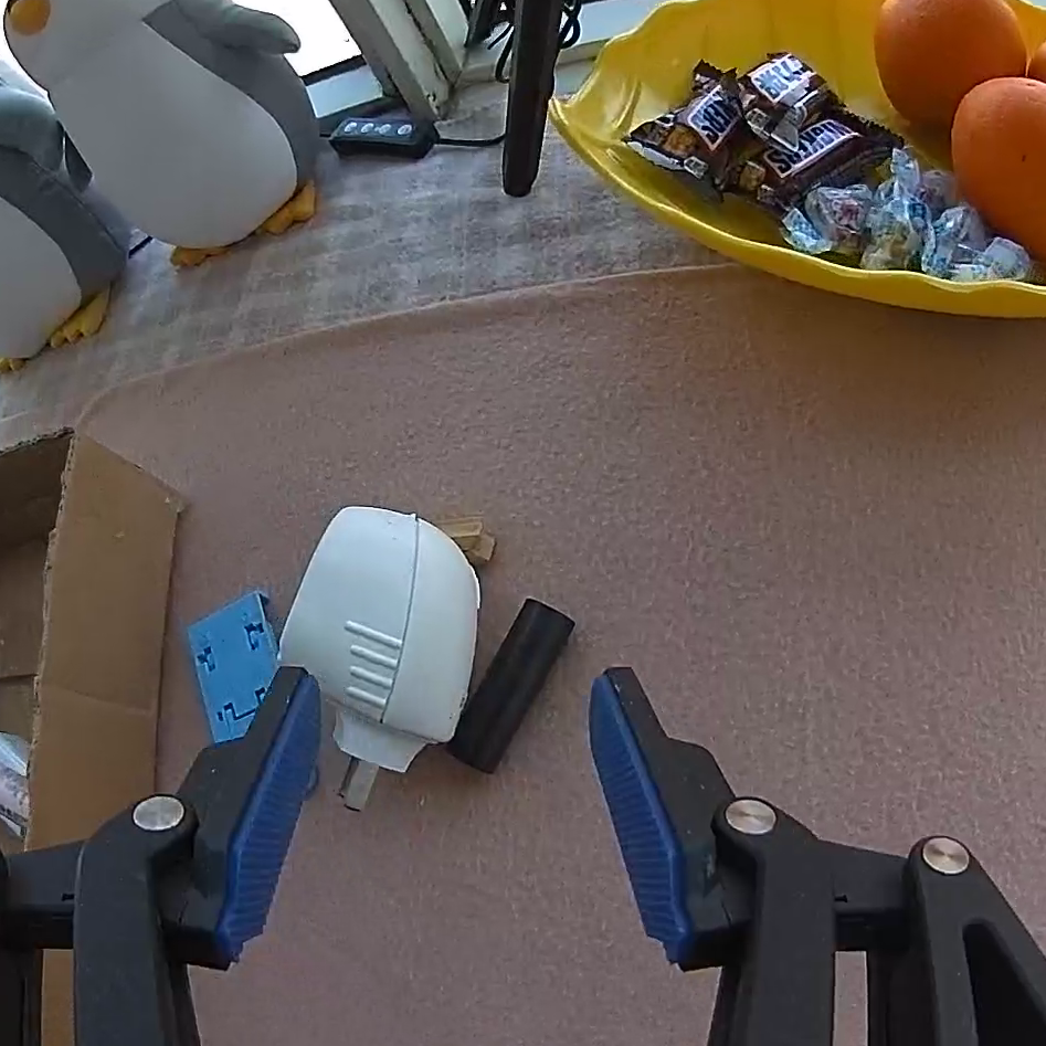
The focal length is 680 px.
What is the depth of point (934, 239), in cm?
17.0
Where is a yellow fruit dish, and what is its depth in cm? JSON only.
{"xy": [821, 17], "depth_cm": 22.3}
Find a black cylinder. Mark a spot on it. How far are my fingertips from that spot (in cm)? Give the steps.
Where the fingertips would meet: pixel (458, 697), depth ≈ 12.9 cm
Black cylinder: pixel (538, 635), depth ≈ 19.3 cm
Forward = object depth - fingertip depth = 19.3 - 12.9 = 6.4 cm
Right of the fingertips ≈ 2.4 cm
Down from the fingertips ≈ 0.0 cm
Straight-line distance = sqrt(forward^2 + right^2 + down^2) = sqrt(6.4^2 + 2.4^2 + 0.0^2) = 6.8 cm
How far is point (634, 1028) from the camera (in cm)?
14.8
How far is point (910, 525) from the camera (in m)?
0.173
